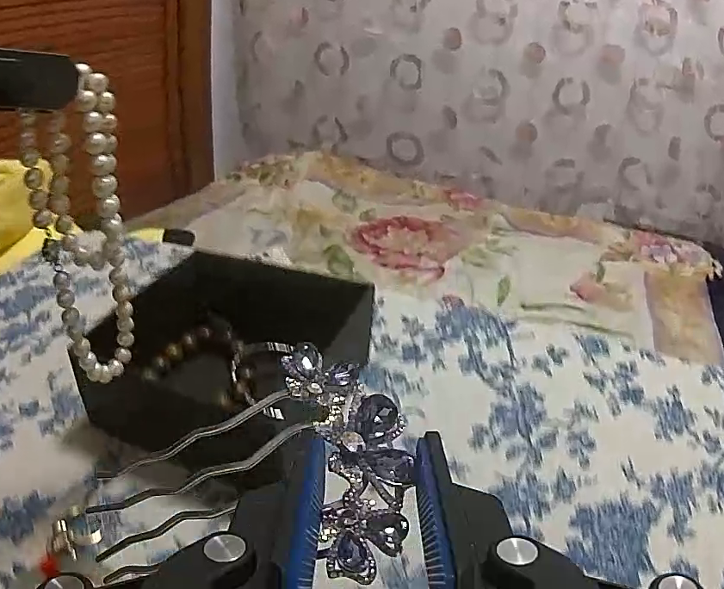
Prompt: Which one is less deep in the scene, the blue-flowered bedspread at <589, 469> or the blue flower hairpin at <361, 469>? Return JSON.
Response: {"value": "blue flower hairpin"}

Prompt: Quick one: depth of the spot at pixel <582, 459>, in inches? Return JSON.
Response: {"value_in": 10.6}

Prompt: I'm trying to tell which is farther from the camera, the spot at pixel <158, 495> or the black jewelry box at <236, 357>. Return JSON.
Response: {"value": "black jewelry box at <236, 357>"}

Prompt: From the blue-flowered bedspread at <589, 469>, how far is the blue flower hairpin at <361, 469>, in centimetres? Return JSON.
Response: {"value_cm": 19.5}

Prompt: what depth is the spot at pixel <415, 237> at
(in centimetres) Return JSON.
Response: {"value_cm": 121.5}

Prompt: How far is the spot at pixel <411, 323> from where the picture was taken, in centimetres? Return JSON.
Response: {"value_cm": 38.3}

